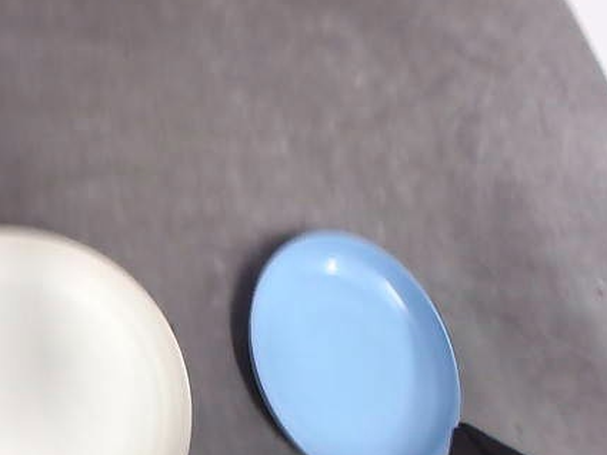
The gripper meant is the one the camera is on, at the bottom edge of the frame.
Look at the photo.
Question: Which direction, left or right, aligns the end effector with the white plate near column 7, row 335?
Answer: left

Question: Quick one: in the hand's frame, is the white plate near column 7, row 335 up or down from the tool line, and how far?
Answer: Down 0.090 m.

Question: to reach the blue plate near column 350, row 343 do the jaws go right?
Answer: Yes.

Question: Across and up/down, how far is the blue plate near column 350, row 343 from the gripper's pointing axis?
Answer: Right 0.107 m, down 0.147 m.

